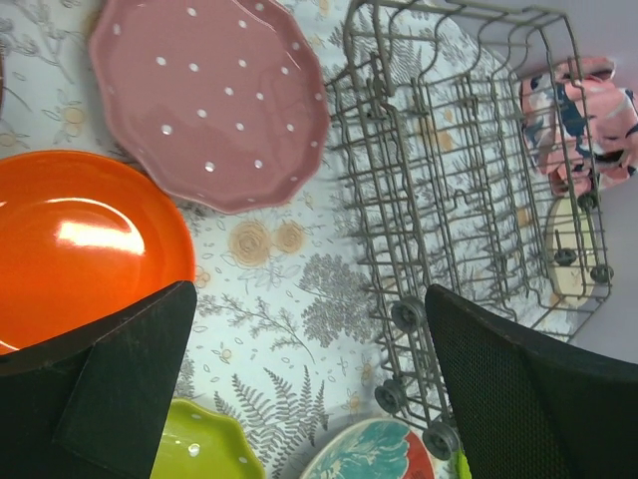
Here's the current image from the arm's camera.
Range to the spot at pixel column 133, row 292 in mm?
272 millimetres

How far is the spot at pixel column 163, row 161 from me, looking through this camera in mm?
285 millimetres

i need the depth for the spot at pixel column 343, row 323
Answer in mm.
395 millimetres

